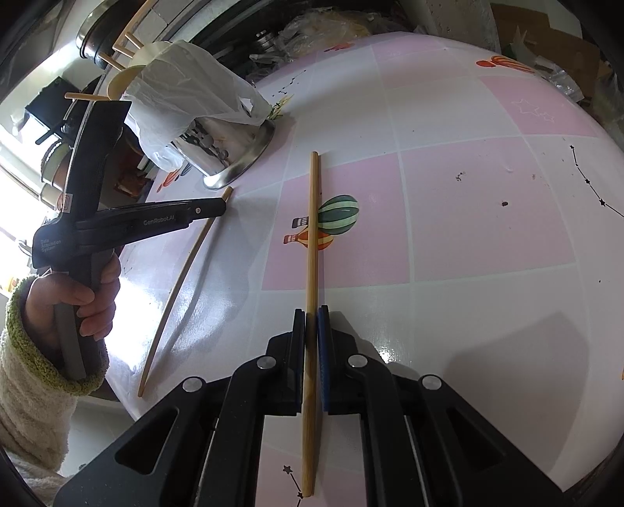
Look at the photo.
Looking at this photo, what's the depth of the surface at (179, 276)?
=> about 21.3 cm
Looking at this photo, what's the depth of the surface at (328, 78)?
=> about 26.1 cm
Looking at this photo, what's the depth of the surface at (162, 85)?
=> about 14.3 cm
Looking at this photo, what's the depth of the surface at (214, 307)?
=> about 17.8 cm
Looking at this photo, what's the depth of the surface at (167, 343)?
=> about 19.2 cm
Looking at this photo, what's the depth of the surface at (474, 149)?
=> about 11.8 cm
